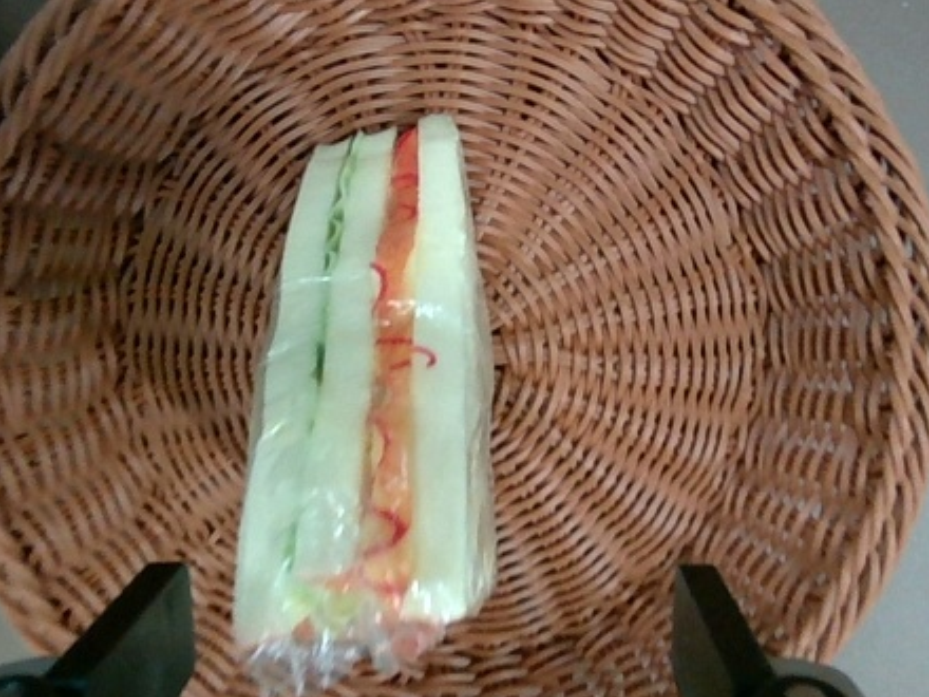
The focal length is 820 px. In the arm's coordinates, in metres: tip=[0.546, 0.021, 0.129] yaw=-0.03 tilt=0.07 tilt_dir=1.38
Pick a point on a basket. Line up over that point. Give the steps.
Basket: at (769, 176)
Spot straight below the gripper: (440, 567)
Offset right in the image ≈ 0.098 m
Offset up in the image ≈ 0.084 m
Image right, in the arm's axes = (cos(yaw), sin(yaw)) = (cos(-0.03), sin(-0.03)) = (1.000, -0.030)
Image up, in the arm's axes = (-sin(yaw), cos(yaw)) = (0.030, 1.000)
Move = offset right · image right + offset up · image up = 0.098 · (1.000, -0.030) + 0.084 · (0.030, 1.000) = (0.101, 0.081) m
Target = tip + move = (0.546, 0.021) + (0.101, 0.081) = (0.647, 0.102) m
Length of the move = √(0.101² + 0.081²) = 0.129 m
Lined up to begin with (within 0.02 m)? 0.129 ≥ 0.02, so no
